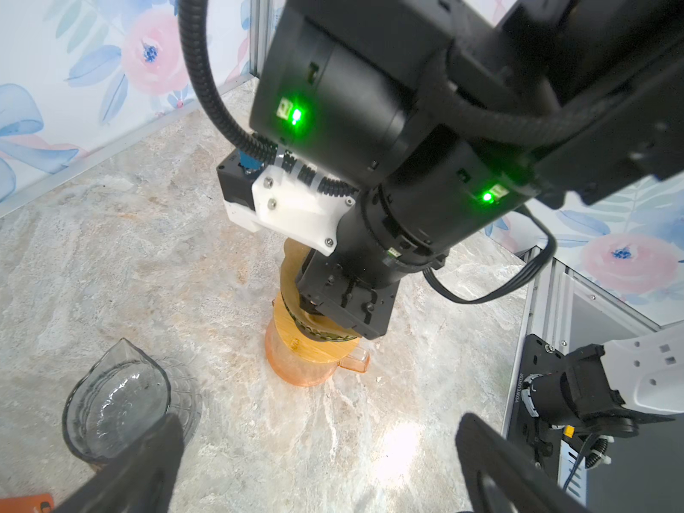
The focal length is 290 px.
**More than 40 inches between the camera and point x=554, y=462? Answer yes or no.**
No.

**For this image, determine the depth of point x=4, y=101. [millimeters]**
About 329 millimeters.

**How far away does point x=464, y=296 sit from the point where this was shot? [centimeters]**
About 51.7 centimeters.

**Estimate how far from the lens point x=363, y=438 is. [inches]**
About 14.0 inches.

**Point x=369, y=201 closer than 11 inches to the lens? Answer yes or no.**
Yes.

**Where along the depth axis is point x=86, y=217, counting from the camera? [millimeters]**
About 380 millimeters.

